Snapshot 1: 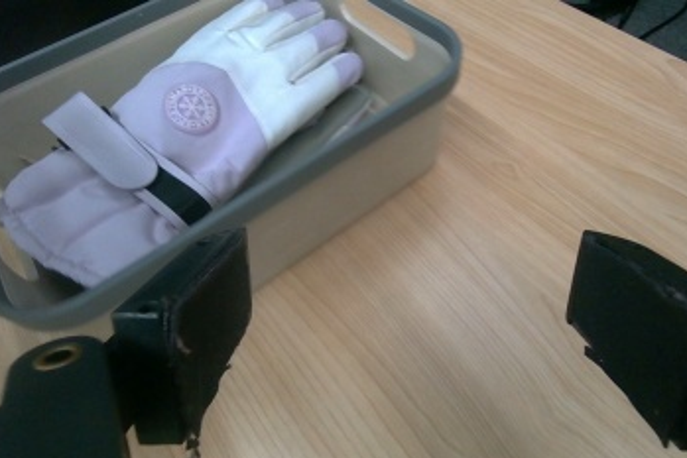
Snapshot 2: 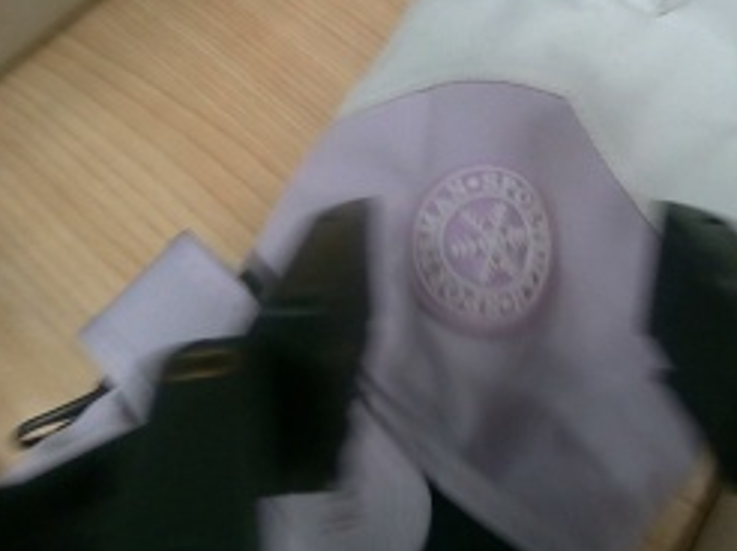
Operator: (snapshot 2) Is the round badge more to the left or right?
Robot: right
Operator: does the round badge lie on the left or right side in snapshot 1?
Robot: left
